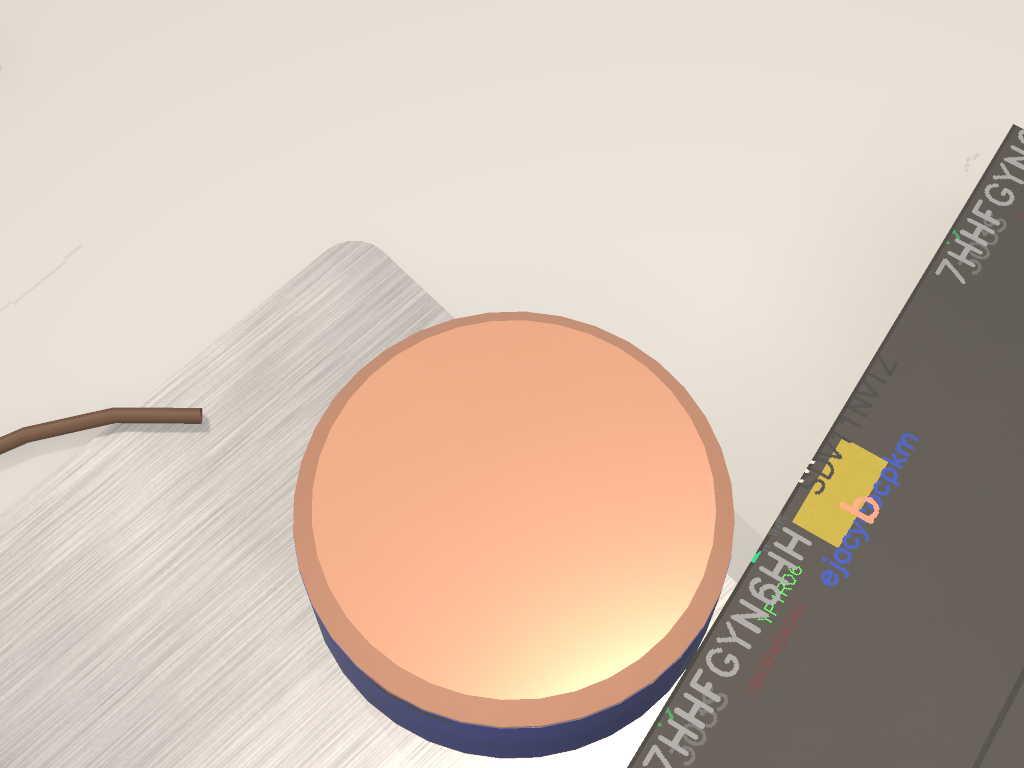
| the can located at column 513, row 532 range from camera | 0.32 m |
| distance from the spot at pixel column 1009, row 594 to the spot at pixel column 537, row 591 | 0.09 m |
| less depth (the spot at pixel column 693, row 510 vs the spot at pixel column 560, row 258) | the spot at pixel column 693, row 510 |
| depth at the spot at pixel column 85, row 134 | 0.40 m |
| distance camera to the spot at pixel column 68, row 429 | 0.36 m |
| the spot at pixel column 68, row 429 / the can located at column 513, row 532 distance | 0.11 m |
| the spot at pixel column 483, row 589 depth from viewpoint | 0.31 m |
